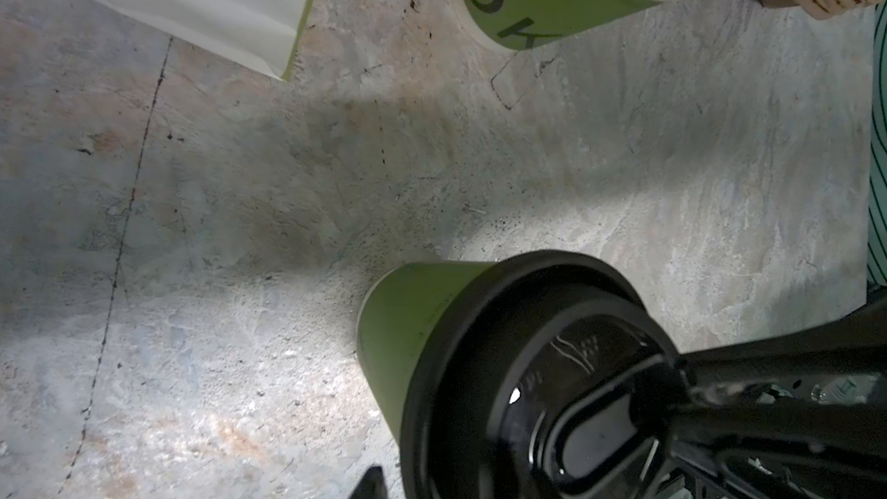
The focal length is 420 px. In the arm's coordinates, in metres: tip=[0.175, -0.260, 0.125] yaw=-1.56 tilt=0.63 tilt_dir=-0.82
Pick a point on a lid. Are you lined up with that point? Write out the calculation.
Lid: pixel (512, 356)
Where the gripper would land if lowered straight down: (456, 481)
Offset right in the picture ≈ 0.013 m
Offset up in the picture ≈ 0.026 m
Picture right, in the arm's axes = (cos(yaw), sin(yaw)) = (cos(-1.56), sin(-1.56)) = (0.011, -1.000)
Picture up, in the arm's axes = (-sin(yaw), cos(yaw)) = (1.000, 0.011)
Move = offset right · picture right + offset up · picture up = 0.013 · (0.011, -1.000) + 0.026 · (1.000, 0.011) = (0.026, -0.013) m
Target = tip + move = (0.175, -0.260) + (0.026, -0.013) = (0.201, -0.273) m
Distance to move = √(0.026² + (-0.013)²) = 0.029 m
Lined up (within 0.02 m)? 0.029 ≥ 0.02, so no
